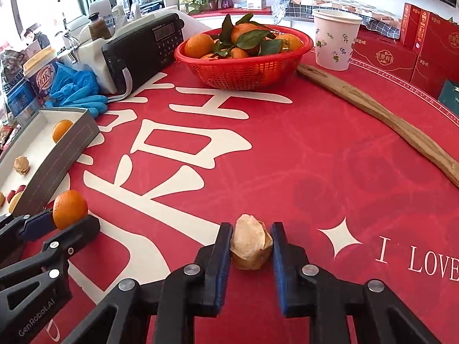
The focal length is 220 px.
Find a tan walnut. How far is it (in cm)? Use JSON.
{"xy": [250, 242], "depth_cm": 10.2}
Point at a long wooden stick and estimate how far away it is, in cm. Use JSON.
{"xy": [424, 144], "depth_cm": 15.9}
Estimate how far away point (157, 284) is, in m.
0.071
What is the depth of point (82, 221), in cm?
11.7
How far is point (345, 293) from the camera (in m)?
0.066
